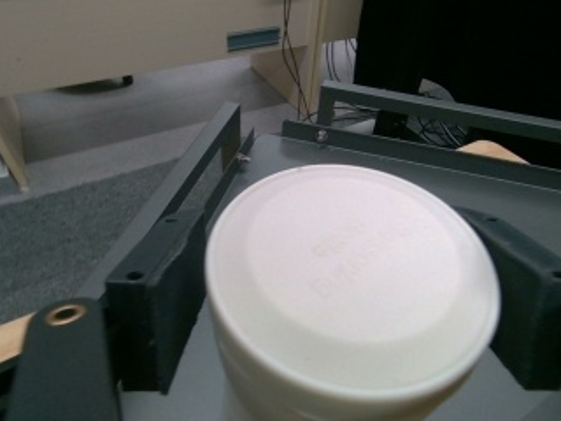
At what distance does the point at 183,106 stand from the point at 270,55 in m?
0.54

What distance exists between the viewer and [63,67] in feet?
4.18

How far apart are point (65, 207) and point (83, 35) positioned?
23.72 inches

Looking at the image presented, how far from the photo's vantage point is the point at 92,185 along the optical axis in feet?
4.94

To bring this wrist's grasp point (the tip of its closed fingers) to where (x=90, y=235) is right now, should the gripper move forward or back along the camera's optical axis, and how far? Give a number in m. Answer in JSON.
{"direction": "forward", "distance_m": 1.206}

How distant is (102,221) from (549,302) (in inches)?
57.85

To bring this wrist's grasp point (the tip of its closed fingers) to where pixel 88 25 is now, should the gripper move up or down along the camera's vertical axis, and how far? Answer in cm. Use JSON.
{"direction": "up", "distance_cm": 60.7}

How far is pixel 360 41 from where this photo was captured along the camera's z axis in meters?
1.35

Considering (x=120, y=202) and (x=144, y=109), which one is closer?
(x=120, y=202)

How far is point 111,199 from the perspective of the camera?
145.6 centimetres

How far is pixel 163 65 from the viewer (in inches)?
57.12

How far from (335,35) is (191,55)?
626 mm

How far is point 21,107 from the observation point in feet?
6.06

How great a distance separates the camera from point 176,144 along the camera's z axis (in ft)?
5.56

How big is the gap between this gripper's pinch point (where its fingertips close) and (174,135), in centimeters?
174.0

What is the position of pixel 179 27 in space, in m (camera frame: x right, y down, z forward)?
(-0.368, -0.670, 1.394)

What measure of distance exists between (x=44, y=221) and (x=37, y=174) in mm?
272

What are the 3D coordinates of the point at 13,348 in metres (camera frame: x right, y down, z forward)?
(-0.235, 0.121, 0.336)

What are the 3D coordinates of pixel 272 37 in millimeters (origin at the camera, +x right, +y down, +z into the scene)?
(-33, -733, 1614)

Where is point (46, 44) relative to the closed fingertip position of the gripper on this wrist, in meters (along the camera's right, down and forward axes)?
(-0.754, -0.534, 1.098)

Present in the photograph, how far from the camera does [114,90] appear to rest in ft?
6.58

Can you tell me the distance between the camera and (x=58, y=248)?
1276mm

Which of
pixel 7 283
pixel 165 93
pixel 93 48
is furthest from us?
pixel 165 93

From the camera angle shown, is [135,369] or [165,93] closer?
[135,369]

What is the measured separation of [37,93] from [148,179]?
0.94 meters

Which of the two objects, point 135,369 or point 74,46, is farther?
point 74,46

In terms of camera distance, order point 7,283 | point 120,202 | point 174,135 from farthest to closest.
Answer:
point 174,135 > point 120,202 > point 7,283
